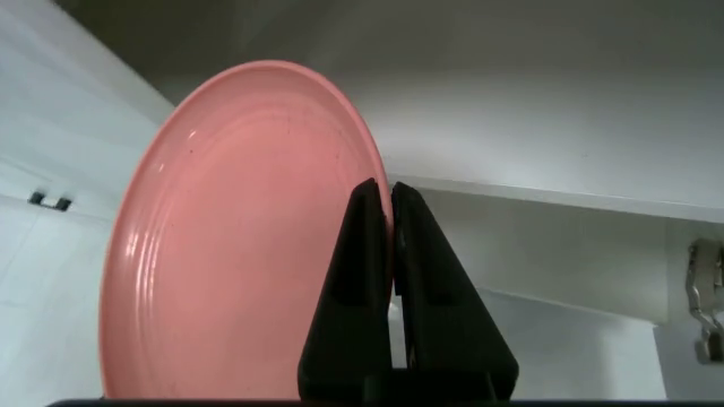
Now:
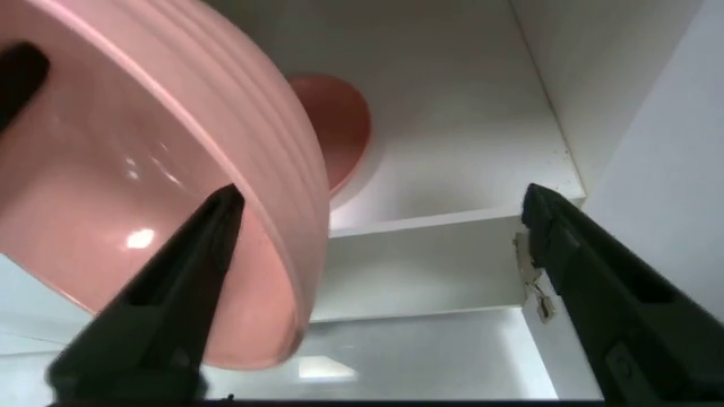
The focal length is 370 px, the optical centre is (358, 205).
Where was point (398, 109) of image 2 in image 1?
[619, 16]
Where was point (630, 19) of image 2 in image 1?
out of view
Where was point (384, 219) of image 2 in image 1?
[563, 184]
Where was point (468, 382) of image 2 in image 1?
[551, 378]
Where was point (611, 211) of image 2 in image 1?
out of view
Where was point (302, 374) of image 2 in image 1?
hidden
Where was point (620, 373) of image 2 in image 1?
on the gripper
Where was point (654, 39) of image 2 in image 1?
out of view
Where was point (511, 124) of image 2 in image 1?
out of view
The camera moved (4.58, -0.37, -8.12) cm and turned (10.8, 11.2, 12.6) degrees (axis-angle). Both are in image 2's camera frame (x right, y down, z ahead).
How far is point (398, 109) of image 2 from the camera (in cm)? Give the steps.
In image 1: (619, 16)
Lens distortion: small
Without the rotation = (619, 16) rotated by (-10.8, -11.2, -12.6) degrees = (477, 74)
Shift in x = 477 − 398 = 79 px
Pixels from centre = 477 − 358 = 119 px
Depth = (focal length × move right − pixels from centre × move ahead) / shift = (370 × 4.58 − 119 × (-8.12)) / 79 = (1694.6 − (-966.28)) / 79 = 2660.88 / 79 = 33.7 cm
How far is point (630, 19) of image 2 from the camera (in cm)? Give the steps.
In image 1: out of view, so can't triangulate
Depth ≈ 18.6 cm
